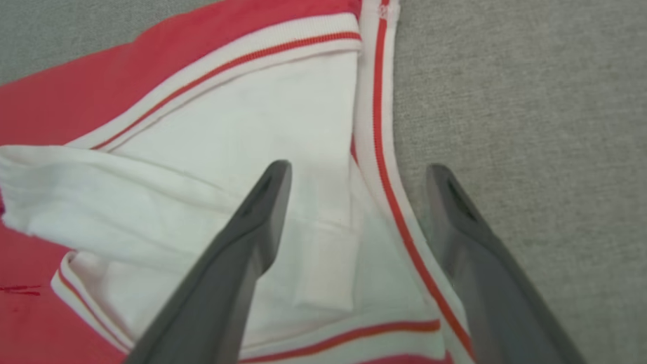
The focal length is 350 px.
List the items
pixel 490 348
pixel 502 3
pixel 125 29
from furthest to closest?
pixel 125 29 → pixel 502 3 → pixel 490 348

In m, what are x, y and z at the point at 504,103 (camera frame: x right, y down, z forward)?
(0.069, -0.030, 0.123)

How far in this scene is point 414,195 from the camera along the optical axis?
0.13m

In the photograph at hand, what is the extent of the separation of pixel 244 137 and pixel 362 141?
0.05 meters

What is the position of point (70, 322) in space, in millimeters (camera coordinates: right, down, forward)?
(-104, 58, 154)

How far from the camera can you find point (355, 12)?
13.1 centimetres

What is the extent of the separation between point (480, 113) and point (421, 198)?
0.04 metres

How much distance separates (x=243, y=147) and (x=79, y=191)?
66 millimetres

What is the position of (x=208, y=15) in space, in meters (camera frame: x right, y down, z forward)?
(-0.052, -0.075, 0.154)

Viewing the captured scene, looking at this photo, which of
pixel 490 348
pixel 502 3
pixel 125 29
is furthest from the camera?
pixel 125 29

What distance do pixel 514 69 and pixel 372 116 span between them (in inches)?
2.30

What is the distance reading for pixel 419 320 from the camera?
112mm

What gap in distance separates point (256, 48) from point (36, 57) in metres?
0.15

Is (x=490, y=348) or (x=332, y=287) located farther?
(x=332, y=287)

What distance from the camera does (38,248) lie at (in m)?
0.17

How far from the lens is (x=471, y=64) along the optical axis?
128 mm

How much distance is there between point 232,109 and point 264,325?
3.18 inches

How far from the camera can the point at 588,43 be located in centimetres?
11.6

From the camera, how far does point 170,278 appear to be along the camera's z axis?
13.7 cm

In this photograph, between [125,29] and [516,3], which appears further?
[125,29]

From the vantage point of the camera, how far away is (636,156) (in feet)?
0.35

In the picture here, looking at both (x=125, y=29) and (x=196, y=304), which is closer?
(x=196, y=304)

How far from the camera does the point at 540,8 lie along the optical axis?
0.404 feet
